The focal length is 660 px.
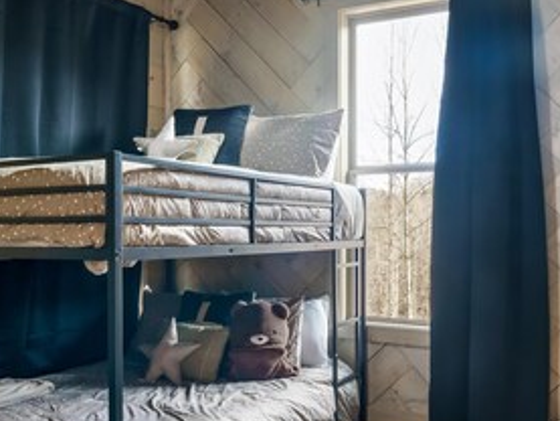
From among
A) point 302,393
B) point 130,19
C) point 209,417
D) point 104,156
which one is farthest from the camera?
point 130,19

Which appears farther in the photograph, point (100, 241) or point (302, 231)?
point (302, 231)

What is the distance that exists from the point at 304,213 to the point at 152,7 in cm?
176

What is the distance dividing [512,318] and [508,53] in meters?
1.13

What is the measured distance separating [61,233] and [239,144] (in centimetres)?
157

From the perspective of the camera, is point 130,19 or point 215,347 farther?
point 130,19

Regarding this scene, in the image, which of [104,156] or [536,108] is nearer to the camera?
[104,156]

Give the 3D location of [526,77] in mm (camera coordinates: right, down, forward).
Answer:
(1048, -558, 2777)

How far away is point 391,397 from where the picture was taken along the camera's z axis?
3.16 m

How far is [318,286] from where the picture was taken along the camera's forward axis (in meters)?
3.35

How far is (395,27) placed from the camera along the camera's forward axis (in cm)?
331

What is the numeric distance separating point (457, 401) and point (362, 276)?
0.72 m

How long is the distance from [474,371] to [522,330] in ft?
0.88

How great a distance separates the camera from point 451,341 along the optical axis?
289 centimetres

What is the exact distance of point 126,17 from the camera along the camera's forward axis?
348 cm

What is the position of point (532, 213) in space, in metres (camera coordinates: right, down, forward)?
(1.07, 0.02, 2.75)

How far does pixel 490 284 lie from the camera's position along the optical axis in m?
2.76

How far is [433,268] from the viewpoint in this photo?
2931 millimetres

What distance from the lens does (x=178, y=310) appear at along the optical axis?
3180 millimetres

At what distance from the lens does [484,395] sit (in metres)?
2.76

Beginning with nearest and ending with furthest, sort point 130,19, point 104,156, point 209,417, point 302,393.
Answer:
1. point 104,156
2. point 209,417
3. point 302,393
4. point 130,19

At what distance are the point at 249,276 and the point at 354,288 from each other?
0.57m

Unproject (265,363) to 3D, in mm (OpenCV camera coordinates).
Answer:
(-56, 659, 2828)
